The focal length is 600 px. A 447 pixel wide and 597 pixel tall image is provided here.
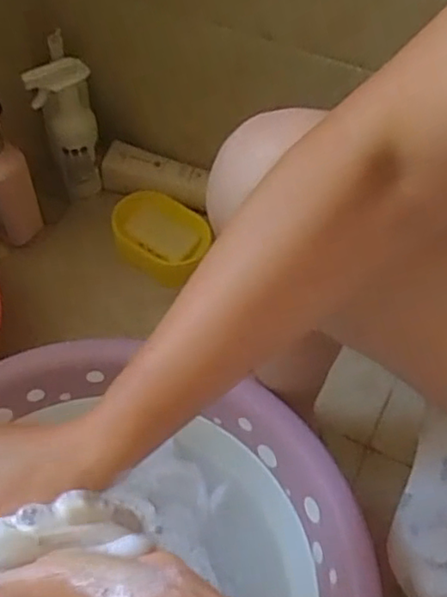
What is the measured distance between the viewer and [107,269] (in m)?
0.935

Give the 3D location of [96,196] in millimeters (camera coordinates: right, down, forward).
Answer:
(-214, -165, 999)

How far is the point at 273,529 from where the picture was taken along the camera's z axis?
0.672 meters

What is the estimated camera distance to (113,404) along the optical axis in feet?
1.021

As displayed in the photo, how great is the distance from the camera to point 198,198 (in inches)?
38.33

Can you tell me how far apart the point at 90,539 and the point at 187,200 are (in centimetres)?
74.1

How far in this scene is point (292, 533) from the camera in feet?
2.202

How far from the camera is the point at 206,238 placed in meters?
0.956

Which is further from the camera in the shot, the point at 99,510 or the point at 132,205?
the point at 132,205

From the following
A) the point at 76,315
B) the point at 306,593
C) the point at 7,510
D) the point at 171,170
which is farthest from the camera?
the point at 171,170

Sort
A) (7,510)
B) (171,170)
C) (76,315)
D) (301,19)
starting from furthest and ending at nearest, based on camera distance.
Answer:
(171,170), (76,315), (301,19), (7,510)

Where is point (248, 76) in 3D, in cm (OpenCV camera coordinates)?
(2.9, -29.4, 86.1)

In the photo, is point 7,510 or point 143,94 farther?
point 143,94

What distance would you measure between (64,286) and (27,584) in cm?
67.0

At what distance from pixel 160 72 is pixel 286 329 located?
71.6cm

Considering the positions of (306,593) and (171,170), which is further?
(171,170)

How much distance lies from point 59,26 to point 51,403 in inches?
22.26

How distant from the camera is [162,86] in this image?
3.105ft

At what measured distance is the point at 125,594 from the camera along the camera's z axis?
10.04 inches

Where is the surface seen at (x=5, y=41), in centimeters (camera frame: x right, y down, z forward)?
(-32.4, -37.2, 89.9)

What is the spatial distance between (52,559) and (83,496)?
1.35 inches

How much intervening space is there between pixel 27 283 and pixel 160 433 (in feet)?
2.084

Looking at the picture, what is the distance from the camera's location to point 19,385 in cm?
61.2
